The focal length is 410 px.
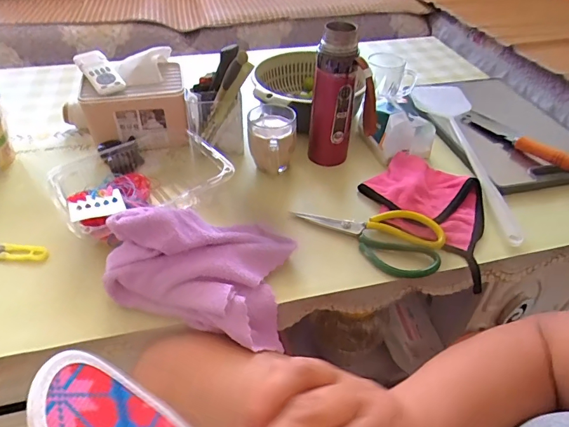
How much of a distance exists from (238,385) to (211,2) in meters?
1.478

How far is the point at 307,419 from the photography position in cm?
18.0

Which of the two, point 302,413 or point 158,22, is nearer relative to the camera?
point 302,413

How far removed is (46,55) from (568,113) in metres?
1.571

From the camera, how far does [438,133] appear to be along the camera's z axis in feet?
2.447

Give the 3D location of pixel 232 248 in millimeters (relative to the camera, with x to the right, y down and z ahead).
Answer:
(-64, 42, 494)

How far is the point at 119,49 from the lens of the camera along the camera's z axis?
1319mm

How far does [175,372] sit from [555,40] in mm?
1523

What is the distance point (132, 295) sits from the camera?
0.464 meters

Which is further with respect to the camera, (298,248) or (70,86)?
(70,86)

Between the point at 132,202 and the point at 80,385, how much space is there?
387 mm

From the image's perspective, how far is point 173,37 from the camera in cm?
133.3

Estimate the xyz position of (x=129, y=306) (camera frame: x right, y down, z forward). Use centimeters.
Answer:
(-17.9, 10.7, 46.9)

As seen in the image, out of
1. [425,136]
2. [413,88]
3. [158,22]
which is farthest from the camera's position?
[158,22]

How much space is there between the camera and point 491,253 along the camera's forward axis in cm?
54.3

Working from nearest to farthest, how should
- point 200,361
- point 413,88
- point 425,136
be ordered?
point 200,361 < point 425,136 < point 413,88

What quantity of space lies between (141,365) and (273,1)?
4.668 feet

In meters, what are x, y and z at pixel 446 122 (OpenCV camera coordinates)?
(0.307, -0.172, 0.771)

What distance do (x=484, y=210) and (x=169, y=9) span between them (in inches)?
51.55

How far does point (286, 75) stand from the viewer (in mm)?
871

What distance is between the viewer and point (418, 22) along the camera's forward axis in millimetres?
1617

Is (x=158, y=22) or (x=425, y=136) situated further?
(x=158, y=22)

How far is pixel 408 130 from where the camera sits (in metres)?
0.673
